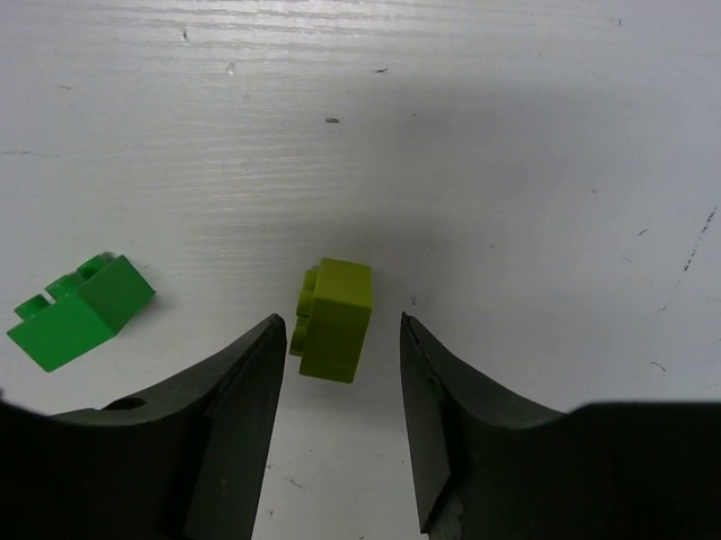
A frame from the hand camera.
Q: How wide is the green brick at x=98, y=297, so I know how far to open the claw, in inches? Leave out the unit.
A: 1
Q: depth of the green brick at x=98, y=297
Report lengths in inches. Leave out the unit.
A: 6
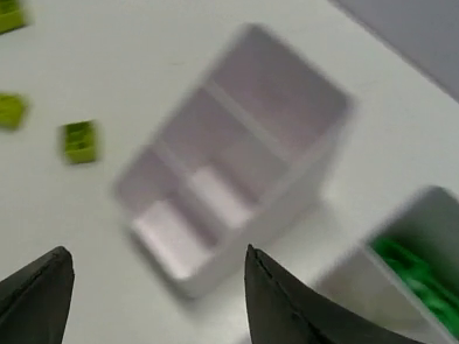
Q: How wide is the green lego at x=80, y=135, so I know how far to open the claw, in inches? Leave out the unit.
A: 1
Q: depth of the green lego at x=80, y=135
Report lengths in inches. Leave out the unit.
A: 17
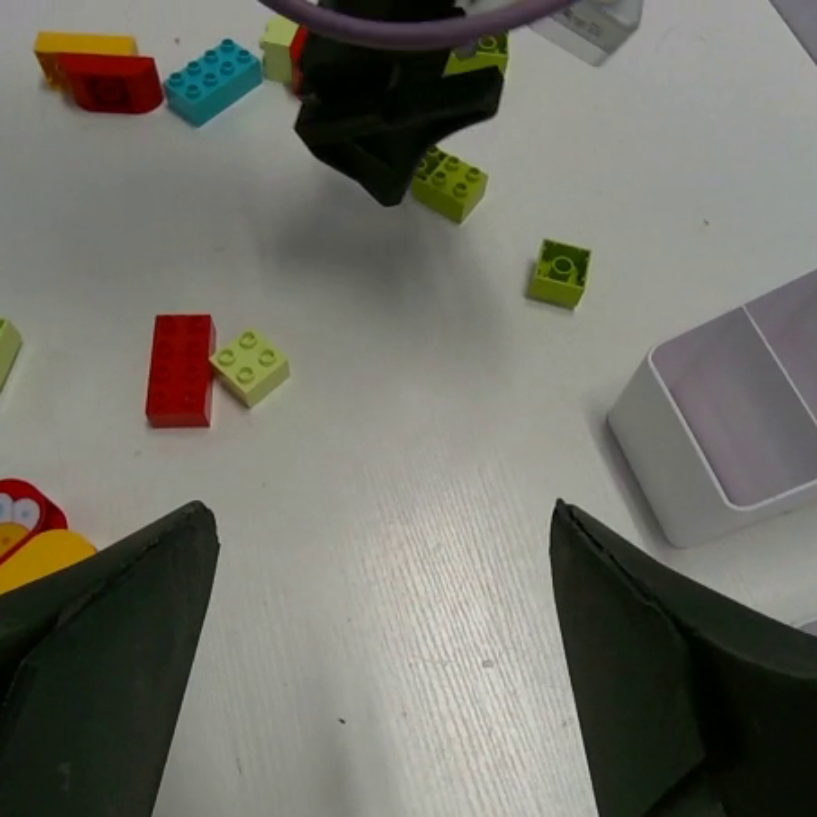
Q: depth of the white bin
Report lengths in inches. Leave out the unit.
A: 15
